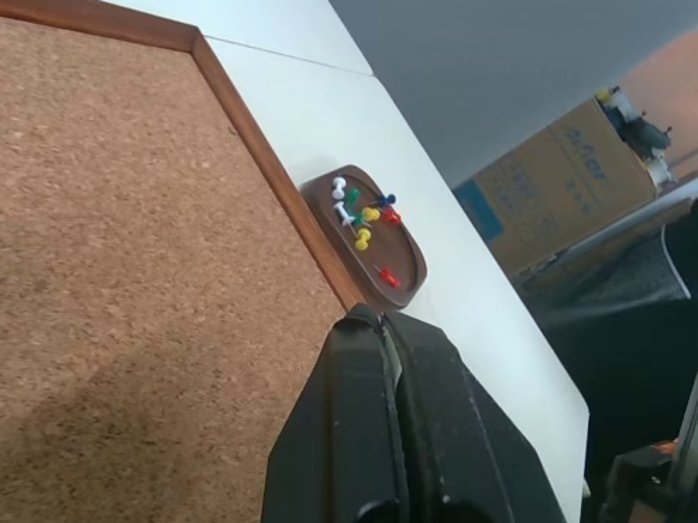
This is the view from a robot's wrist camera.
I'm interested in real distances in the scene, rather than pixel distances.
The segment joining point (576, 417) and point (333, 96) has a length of 38 cm.
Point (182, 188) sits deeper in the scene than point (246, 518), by 6 cm.
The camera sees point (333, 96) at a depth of 45 cm.
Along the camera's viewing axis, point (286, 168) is 33 cm out.
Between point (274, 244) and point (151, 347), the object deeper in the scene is point (274, 244).
